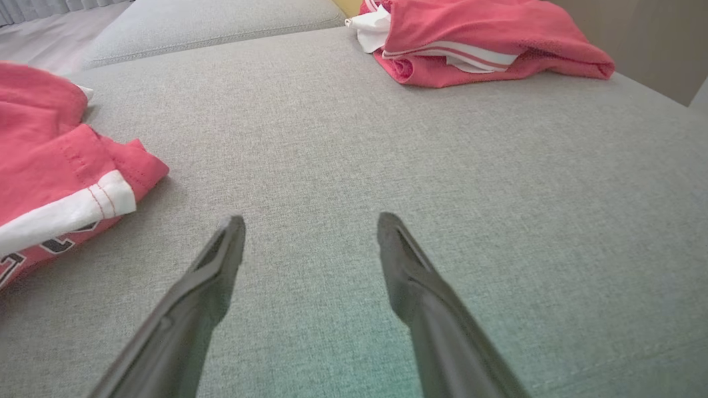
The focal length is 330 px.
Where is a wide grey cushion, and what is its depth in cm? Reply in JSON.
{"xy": [550, 176], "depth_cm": 19.8}
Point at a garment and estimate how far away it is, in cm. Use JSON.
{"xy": [458, 39], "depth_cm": 25.2}
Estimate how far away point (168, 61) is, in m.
0.377
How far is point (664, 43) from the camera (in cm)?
48.0
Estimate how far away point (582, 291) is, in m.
0.152
